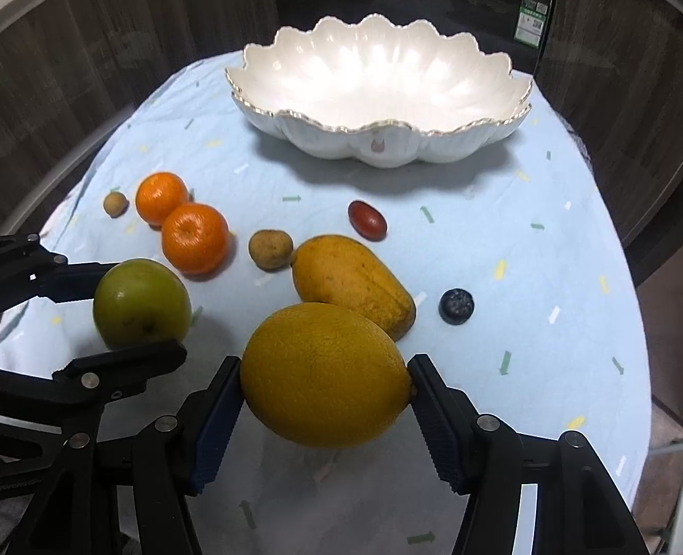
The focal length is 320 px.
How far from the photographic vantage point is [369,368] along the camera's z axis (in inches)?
3.67

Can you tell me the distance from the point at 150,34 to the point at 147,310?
0.627m

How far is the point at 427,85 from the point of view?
1.010 ft

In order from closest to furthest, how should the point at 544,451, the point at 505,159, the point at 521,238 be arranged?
the point at 544,451, the point at 521,238, the point at 505,159

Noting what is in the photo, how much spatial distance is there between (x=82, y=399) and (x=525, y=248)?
26.0 centimetres

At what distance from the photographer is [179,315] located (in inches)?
5.00

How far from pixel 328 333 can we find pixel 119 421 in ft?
0.524

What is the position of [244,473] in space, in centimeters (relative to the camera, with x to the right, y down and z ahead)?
(-4.9, 10.2, 13.8)

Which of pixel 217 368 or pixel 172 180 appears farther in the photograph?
pixel 172 180

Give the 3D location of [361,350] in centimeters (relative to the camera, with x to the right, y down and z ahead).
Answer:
(0.6, 2.2, 9.5)

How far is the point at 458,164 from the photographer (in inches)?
9.82

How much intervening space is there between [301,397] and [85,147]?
65.3 centimetres

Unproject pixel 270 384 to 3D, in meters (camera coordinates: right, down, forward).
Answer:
(-0.021, 0.033, 0.092)

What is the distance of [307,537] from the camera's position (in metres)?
0.120

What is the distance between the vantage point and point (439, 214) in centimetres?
22.2

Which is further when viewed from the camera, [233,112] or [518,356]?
[233,112]

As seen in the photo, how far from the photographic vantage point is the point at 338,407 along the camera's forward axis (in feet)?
0.291

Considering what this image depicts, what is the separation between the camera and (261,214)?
0.229 meters

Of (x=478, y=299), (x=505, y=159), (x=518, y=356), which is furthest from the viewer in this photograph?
(x=505, y=159)

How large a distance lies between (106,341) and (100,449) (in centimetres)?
7.1

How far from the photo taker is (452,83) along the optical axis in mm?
296

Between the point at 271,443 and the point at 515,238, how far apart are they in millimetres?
207

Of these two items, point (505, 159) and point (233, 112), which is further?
point (233, 112)
